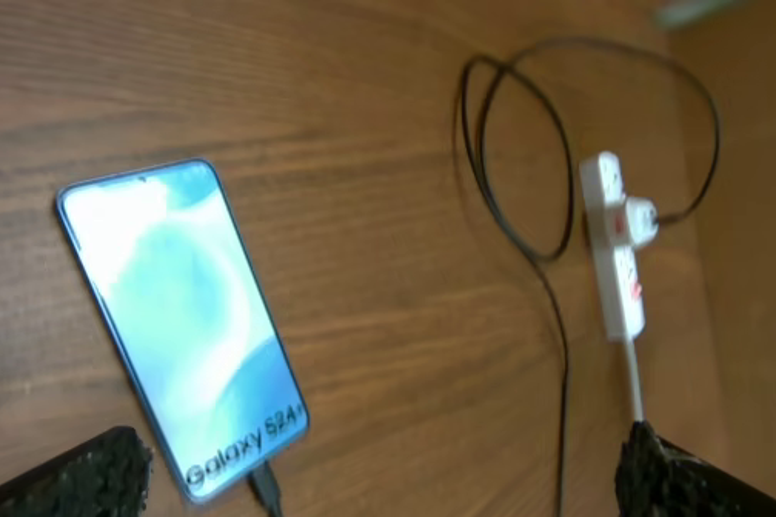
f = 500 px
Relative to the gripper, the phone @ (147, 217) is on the left.
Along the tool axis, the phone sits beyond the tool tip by 0.152 m.
